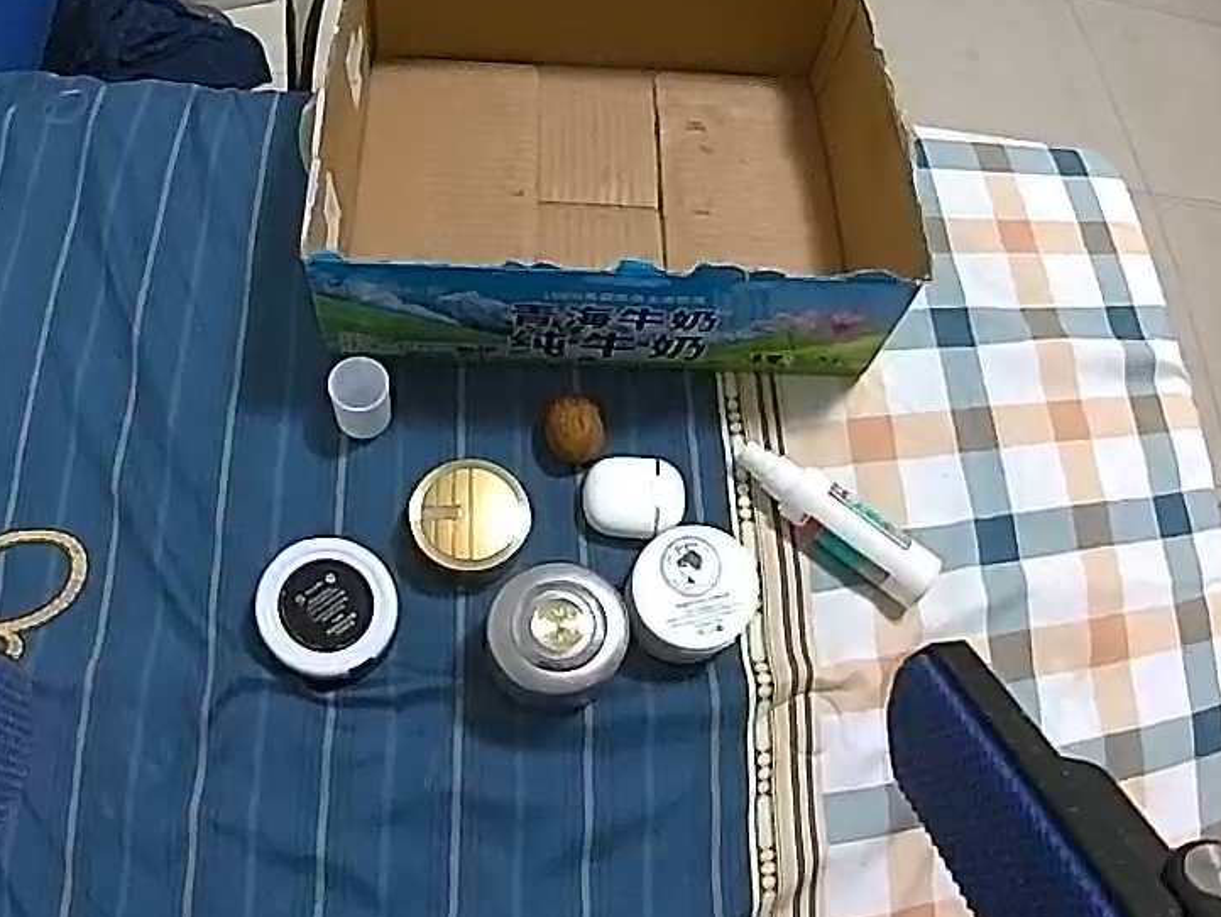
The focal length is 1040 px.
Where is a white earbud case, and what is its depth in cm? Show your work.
Location: (631, 499)
Endpoints: (580, 498), (685, 498)
Apparent size = 685 - 580 = 105 px
Physical size ~ 5.6 cm
Distance = focal length * physical size / apparent size = 1040 * 5.6 / 105 = 55.5 cm
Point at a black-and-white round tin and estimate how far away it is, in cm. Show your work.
Location: (330, 609)
Endpoints: (254, 609), (399, 609)
Apparent size = 399 - 254 = 145 px
Physical size ~ 7.3 cm
Distance = focal length * physical size / apparent size = 1040 * 7.3 / 145 = 52.4 cm
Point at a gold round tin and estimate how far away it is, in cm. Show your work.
Location: (470, 516)
Endpoints: (408, 517), (531, 517)
Apparent size = 531 - 408 = 123 px
Physical size ~ 6.3 cm
Distance = focal length * physical size / apparent size = 1040 * 6.3 / 123 = 53.3 cm
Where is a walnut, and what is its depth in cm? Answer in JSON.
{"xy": [572, 427], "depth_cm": 55.5}
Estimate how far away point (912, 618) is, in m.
0.51
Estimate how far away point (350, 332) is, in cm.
57.2
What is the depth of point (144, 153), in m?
0.66
